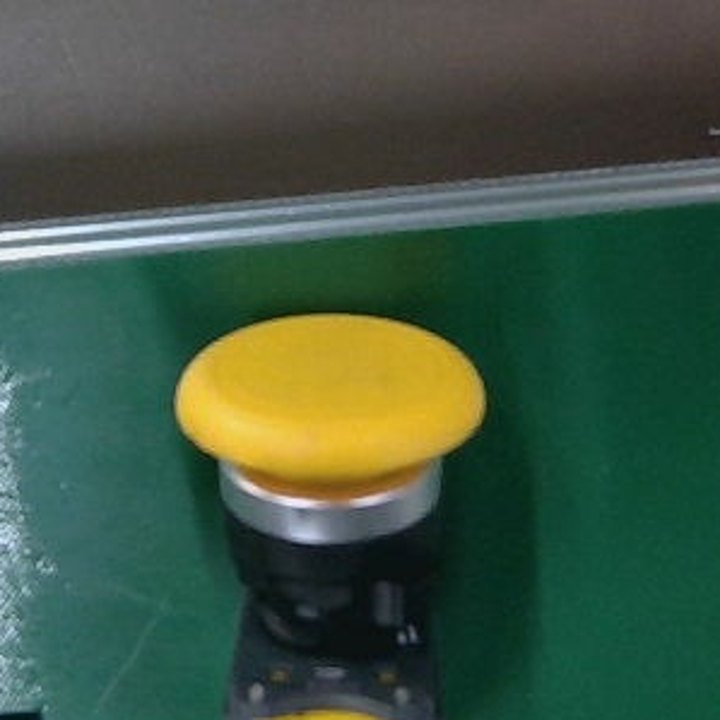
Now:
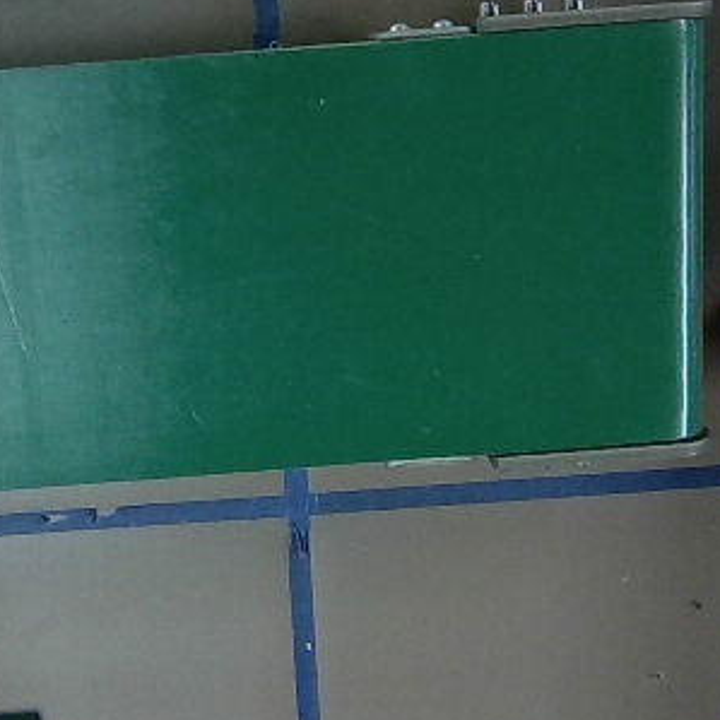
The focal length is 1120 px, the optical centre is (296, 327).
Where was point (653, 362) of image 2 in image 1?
out of view
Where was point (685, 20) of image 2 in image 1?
out of view
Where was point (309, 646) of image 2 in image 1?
out of view
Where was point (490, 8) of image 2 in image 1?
out of view
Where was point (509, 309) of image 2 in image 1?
out of view
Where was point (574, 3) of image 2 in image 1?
out of view
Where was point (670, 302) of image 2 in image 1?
out of view
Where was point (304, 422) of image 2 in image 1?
out of view
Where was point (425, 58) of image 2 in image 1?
out of view
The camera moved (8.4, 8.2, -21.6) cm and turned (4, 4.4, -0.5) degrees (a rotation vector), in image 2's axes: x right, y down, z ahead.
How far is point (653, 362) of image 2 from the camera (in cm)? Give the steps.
In image 1: out of view, so can't triangulate
Estimated depth ≈ 39.9 cm
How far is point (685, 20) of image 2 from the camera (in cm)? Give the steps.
In image 1: out of view, so can't triangulate
Estimated depth ≈ 37.0 cm
